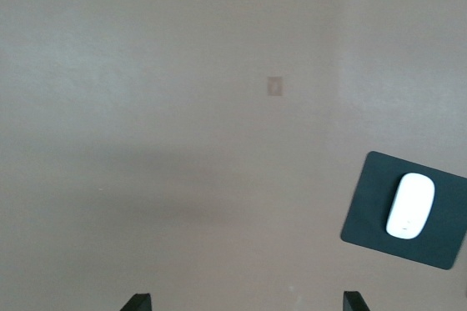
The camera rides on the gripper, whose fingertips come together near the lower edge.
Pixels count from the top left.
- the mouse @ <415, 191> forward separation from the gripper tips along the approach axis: 35 centimeters.
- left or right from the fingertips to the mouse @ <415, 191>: Right.
